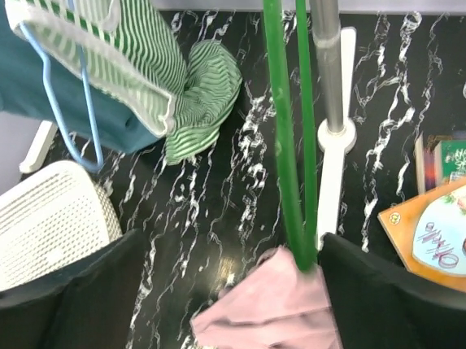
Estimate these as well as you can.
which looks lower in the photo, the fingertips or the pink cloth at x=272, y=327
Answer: the pink cloth at x=272, y=327
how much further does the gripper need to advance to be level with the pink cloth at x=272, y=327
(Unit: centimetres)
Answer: approximately 6 cm
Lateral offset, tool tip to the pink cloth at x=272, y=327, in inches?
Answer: right by 2 in
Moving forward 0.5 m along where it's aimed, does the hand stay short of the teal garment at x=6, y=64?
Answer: no
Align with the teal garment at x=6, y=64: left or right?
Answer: left
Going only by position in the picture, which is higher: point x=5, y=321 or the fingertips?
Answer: the fingertips
